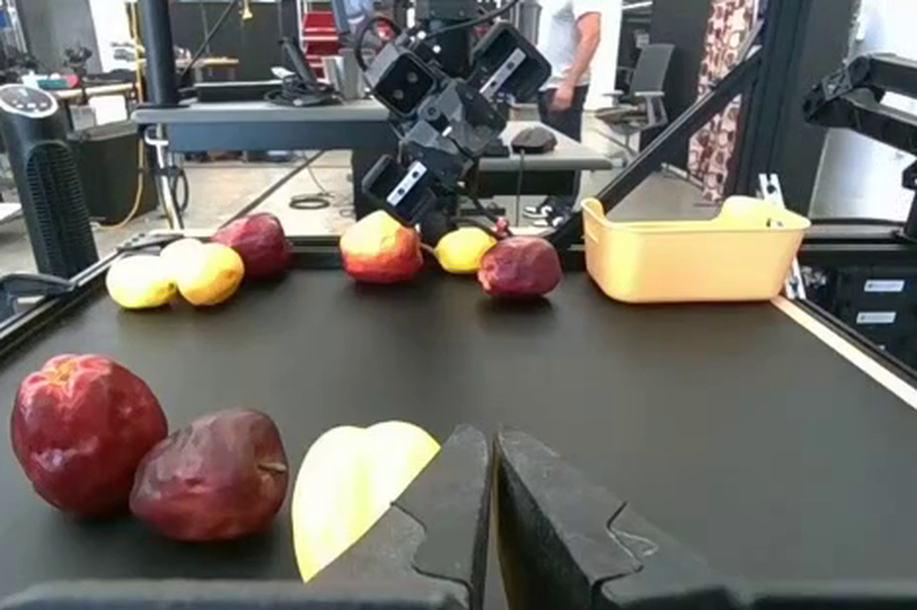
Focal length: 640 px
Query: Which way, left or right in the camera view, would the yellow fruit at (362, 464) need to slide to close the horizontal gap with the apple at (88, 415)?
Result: left
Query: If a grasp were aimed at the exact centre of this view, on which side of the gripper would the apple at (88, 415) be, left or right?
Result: left
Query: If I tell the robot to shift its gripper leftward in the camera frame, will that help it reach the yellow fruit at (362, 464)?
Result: yes
